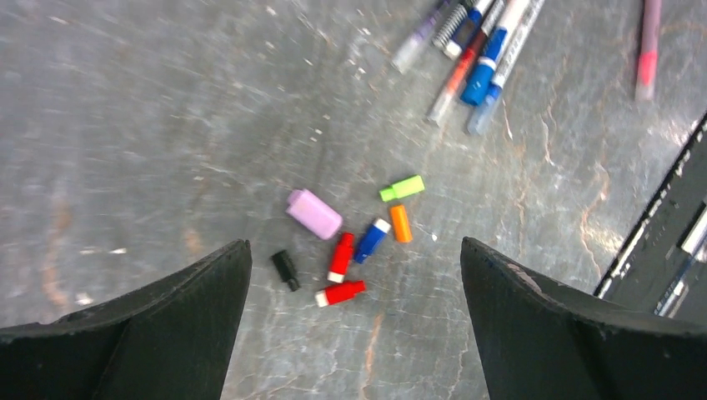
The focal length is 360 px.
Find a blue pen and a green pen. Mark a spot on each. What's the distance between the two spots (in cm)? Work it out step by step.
Blue pen: at (374, 237), depth ≈ 29.2 cm
Green pen: at (408, 187), depth ≈ 29.2 cm
Offset across the image ≈ 4.9 cm
Depth offset = 29.2 − 29.2 = 0.0 cm
Straight-line distance = √(offset across the image² + depth offset²) = √(4.9² + 0.0²) = 4.9 cm
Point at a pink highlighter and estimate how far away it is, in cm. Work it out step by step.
Location: (310, 212)
Edge pixels: (304, 225), (322, 201)
Size in pixels = √((322 − 304)² + (225 − 201)²) = 30 px
Real size ≈ 2.3 cm
Distance from the camera = focal length × real size / size in pixels = 360 × 2.3 / 30 = 27.6 cm
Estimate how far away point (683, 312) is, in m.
0.336
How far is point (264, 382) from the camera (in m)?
0.304
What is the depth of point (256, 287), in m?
0.297
